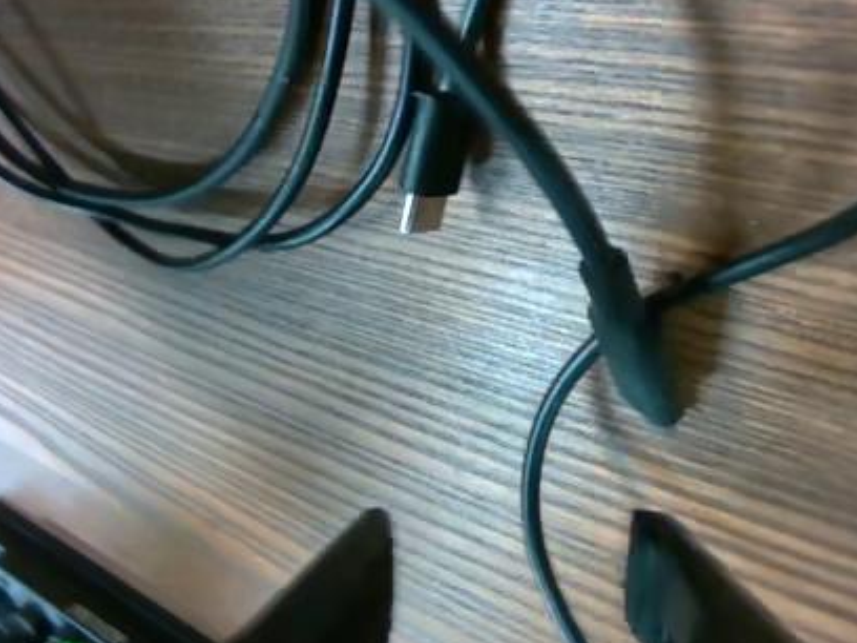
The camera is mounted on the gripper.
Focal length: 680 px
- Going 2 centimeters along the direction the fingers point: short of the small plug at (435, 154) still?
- Yes.
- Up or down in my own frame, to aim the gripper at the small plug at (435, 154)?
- Up.
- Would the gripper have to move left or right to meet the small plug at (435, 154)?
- Left.
